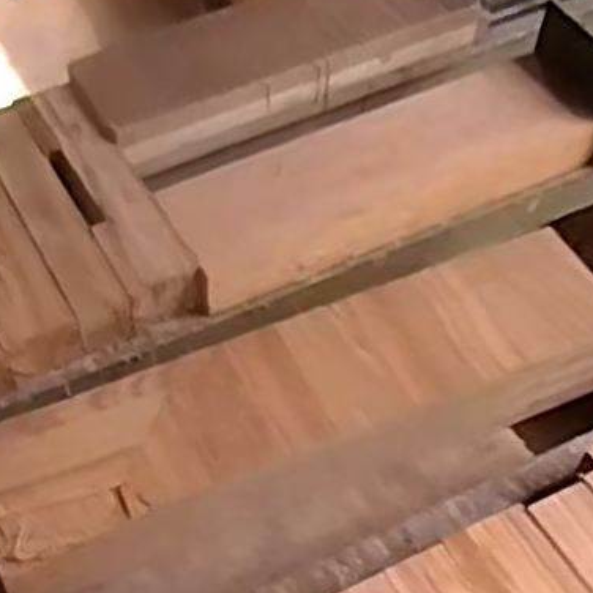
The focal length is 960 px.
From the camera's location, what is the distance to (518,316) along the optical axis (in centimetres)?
72.9

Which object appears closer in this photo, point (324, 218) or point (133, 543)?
point (133, 543)

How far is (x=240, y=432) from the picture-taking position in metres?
0.645

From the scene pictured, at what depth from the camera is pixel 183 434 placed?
64.5 cm

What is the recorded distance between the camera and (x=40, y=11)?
232.8cm

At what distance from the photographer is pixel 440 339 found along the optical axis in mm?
712

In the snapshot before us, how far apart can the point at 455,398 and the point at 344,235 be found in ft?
0.534

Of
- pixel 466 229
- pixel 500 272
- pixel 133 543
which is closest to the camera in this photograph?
pixel 133 543

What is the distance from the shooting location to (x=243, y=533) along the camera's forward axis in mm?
671

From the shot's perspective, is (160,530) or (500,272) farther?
(500,272)

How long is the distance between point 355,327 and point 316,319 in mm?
29

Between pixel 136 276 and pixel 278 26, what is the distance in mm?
301

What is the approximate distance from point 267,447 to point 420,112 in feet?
1.028

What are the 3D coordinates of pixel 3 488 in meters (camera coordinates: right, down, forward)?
(-0.194, 0.125, 0.608)

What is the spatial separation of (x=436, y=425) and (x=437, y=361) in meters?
0.045

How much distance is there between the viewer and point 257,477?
2.053ft

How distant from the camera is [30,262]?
712mm

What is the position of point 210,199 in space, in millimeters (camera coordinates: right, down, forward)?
(-69, -74, 771)

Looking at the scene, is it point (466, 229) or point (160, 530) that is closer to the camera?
point (160, 530)

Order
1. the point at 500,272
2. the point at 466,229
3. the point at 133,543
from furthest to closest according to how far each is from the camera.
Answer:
1. the point at 466,229
2. the point at 500,272
3. the point at 133,543

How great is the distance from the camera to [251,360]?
0.687 meters

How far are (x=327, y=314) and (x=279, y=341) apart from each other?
44mm

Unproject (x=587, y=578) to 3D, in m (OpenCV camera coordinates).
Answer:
(0.170, 0.166, 0.571)
